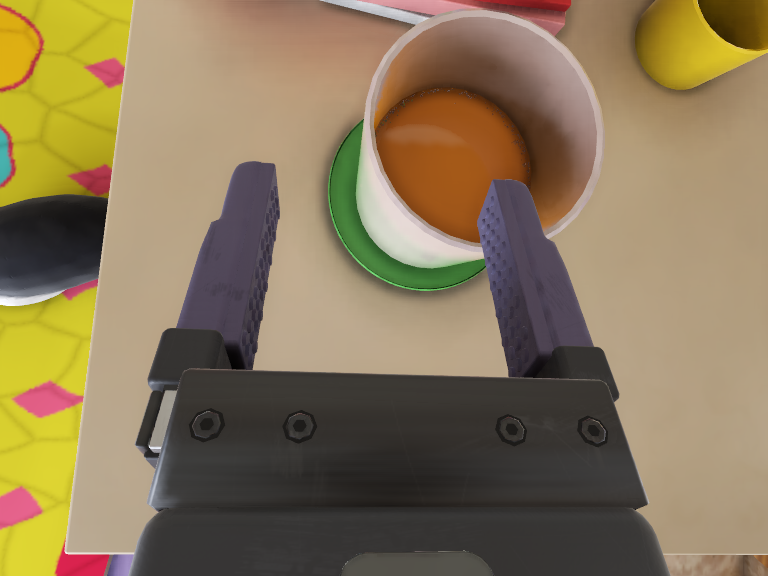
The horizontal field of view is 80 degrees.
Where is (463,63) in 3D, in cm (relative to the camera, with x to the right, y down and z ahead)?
(3.2, -8.9, 18.0)

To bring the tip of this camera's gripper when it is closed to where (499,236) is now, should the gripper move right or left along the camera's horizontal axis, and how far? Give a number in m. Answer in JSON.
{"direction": "right", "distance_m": 0.030}

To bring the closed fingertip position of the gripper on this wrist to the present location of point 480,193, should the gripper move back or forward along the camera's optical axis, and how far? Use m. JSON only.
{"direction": "forward", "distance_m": 0.070}

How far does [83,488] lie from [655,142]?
35.7 centimetres

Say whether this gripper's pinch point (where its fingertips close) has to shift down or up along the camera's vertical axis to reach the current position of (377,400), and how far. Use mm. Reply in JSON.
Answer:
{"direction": "down", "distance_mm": 44}

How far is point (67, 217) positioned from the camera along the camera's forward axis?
391mm

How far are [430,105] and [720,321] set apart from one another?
0.219 m

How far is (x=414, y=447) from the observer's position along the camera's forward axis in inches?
2.57

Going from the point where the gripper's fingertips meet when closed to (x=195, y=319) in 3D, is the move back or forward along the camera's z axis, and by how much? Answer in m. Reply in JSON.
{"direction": "back", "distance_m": 0.042}

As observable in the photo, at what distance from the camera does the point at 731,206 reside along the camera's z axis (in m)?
0.276

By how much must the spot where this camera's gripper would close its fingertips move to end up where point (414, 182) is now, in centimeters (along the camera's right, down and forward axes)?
(1.3, -1.9, 6.6)

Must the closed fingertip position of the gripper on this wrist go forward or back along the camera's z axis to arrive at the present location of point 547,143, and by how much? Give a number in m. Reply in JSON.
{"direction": "forward", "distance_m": 0.059}

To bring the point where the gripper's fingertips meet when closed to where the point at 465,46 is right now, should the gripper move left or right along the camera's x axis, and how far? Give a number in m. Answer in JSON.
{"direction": "right", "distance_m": 0.031}

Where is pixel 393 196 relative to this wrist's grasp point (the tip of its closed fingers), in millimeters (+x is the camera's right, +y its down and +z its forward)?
(3, -3, 17)

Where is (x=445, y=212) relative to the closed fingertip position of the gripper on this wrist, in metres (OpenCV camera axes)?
(0.027, -0.006, 0.067)

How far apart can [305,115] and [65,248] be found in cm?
28.3

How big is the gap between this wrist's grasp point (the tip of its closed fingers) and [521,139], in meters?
0.104

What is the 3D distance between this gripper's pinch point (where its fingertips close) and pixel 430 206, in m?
0.070

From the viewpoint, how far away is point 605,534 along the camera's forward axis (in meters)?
0.060

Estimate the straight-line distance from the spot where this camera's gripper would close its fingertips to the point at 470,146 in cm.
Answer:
8.8
